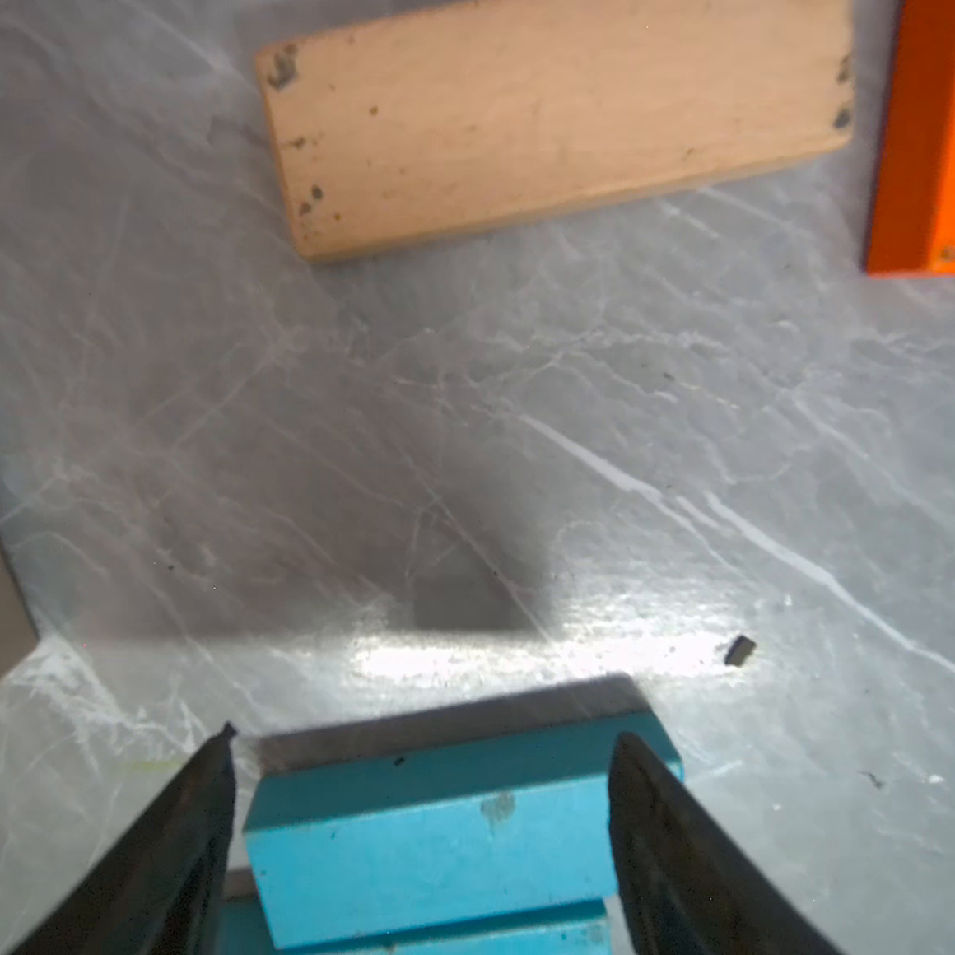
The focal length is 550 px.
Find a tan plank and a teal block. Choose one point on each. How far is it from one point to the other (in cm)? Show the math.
Tan plank: pixel (633, 81), depth ≈ 8.5 cm
Teal block: pixel (452, 833), depth ≈ 11.1 cm
Difference in the image plane ≈ 12.8 cm
Depth difference = 11.1 − 8.5 = 2.6 cm
Straight-line distance = √(difference in the image plane² + depth difference²) = √(12.8² + 2.6²) = 13.1 cm
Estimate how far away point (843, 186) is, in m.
0.100
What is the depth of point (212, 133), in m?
0.098
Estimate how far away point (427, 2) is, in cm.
9.6
